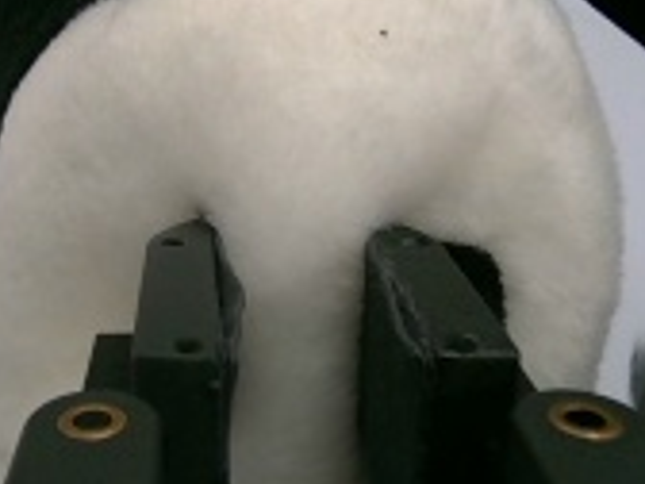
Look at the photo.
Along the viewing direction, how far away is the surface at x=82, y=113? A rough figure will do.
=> Approx. 11 cm
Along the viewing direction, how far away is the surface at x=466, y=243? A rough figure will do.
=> Approx. 12 cm
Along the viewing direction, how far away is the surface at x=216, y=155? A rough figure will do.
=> Approx. 10 cm
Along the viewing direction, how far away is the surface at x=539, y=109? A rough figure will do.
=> Approx. 11 cm
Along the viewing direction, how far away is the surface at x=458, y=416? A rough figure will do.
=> Approx. 8 cm
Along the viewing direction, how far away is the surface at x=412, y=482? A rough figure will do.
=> Approx. 8 cm
